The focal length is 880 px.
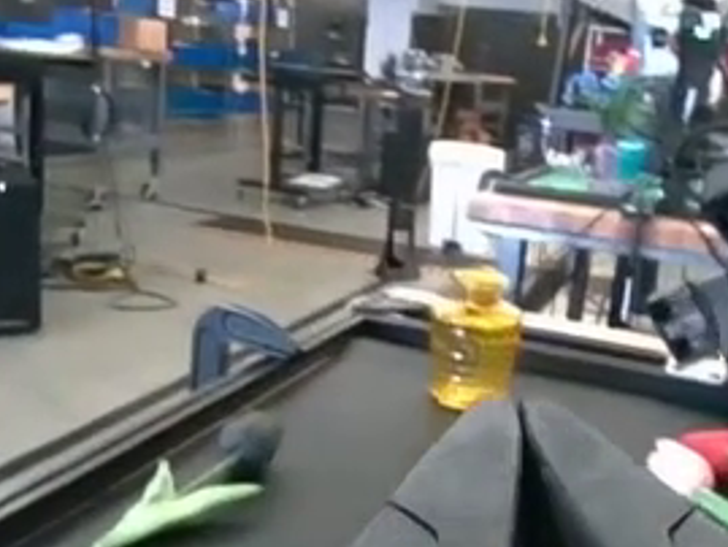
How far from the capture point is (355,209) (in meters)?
5.598

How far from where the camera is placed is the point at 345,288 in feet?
13.876

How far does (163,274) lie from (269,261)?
0.573 metres

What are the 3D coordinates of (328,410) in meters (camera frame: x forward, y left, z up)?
(0.653, 0.025, -0.101)

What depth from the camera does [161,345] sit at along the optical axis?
3.367 m

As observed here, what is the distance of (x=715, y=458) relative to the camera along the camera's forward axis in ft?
1.808

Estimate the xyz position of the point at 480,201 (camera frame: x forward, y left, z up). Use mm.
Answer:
(1839, -248, 151)

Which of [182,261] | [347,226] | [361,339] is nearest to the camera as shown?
[361,339]

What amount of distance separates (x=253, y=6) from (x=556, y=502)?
18.602 ft

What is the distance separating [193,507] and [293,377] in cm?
23.8

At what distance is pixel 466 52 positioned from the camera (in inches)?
202.19

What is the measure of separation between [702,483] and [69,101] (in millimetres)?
4761

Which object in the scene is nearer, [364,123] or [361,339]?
[361,339]

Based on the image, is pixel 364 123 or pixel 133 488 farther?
pixel 364 123

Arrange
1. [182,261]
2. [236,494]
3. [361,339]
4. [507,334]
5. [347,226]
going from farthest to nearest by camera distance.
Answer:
1. [347,226]
2. [182,261]
3. [361,339]
4. [507,334]
5. [236,494]

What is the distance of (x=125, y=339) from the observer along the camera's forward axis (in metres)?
3.373

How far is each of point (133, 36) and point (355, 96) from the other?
1307 mm

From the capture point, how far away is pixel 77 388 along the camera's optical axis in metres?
2.910

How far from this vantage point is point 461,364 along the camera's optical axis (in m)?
0.664

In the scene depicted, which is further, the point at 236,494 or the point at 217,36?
the point at 217,36

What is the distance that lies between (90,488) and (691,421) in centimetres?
44.6

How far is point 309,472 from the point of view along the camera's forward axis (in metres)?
0.555

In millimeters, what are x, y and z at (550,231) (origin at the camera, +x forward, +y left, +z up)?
(1781, -386, 86)
